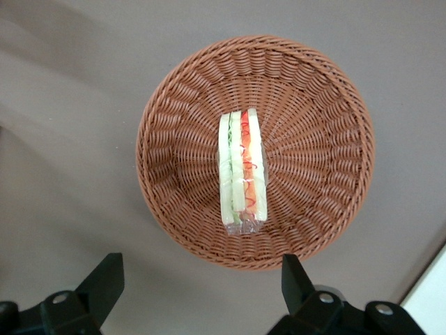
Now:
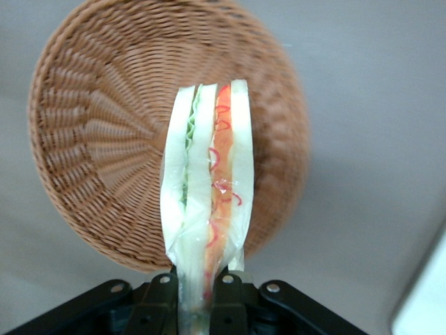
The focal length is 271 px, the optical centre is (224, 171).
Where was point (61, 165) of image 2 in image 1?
[155, 162]
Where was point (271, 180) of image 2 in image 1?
[330, 202]
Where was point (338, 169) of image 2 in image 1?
[372, 200]
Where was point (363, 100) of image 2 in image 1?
[400, 153]
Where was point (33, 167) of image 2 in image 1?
[109, 157]
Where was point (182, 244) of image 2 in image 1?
moved
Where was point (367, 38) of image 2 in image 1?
[412, 111]
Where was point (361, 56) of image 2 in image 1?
[405, 122]
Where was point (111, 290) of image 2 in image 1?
on the gripper
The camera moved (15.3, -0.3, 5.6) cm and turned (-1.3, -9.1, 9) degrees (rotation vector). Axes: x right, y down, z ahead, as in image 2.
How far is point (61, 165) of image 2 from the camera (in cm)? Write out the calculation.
In image 1: (155, 162)
Lens distortion: small
With the camera's turn undone = (155, 162) rotated by (1.3, 9.1, -9) degrees = (198, 163)
Parallax in x = 198 - 61 = 137 px
Pixels from centre = 198 - 224 = -26 px
Depth = (focal length * move right - pixels from centre * move ahead) / parallax = (271 * 15.3 - (-26) * 5.6) / 137 = (4146.3 - (-145.6)) / 137 = 4291.9 / 137 = 31.3 cm
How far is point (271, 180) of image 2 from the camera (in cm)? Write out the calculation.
In image 1: (330, 202)
Lens distortion: small
With the camera's turn undone = (330, 202) rotated by (1.3, 9.1, -9) degrees = (386, 176)
Parallax in x = 386 - 271 = 115 px
Pixels from centre = 386 - 224 = 162 px
Depth = (focal length * move right - pixels from centre * move ahead) / parallax = (271 * 15.3 - 162 * 5.6) / 115 = (4146.3 - 907.2) / 115 = 3239.1 / 115 = 28.2 cm
